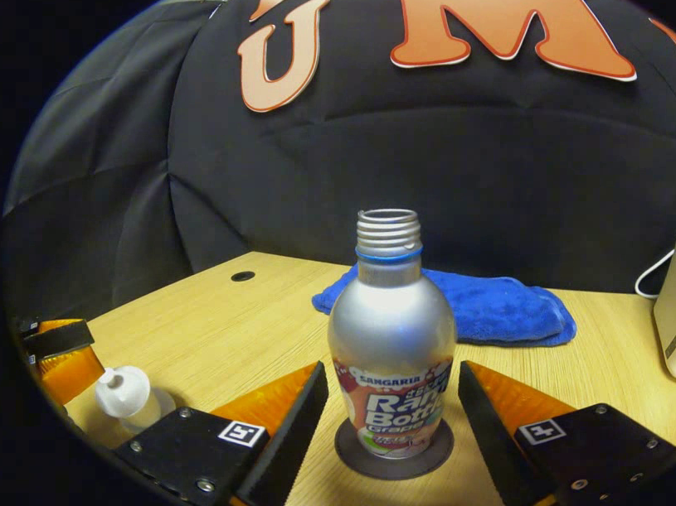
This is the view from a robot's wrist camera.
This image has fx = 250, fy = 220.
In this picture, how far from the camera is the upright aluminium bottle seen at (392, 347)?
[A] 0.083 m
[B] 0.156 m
A
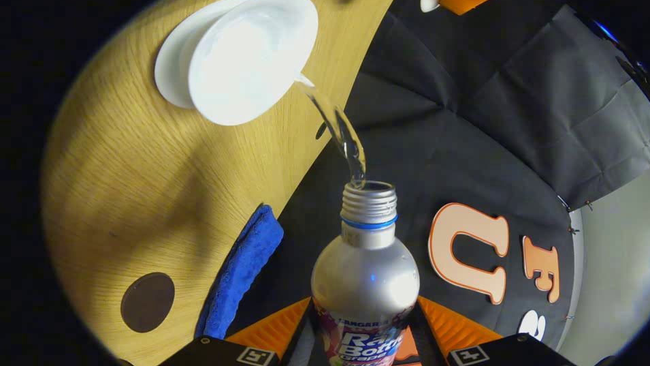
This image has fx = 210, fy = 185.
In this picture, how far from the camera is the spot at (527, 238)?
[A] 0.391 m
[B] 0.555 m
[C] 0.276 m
A
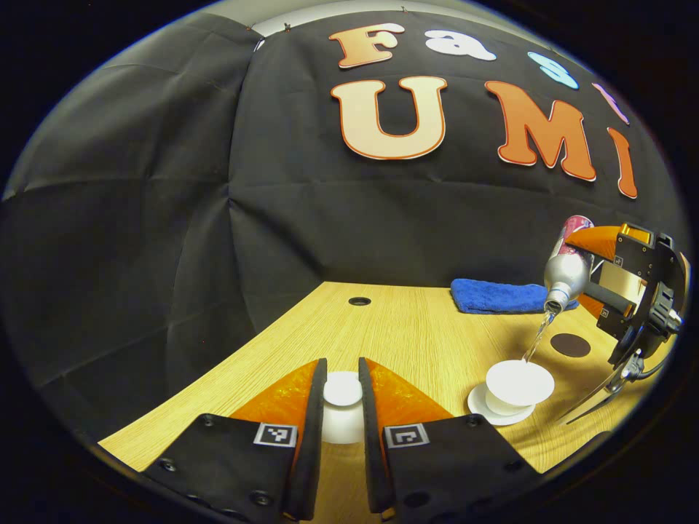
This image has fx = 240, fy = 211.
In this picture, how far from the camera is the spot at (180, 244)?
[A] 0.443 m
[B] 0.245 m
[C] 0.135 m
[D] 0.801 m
A
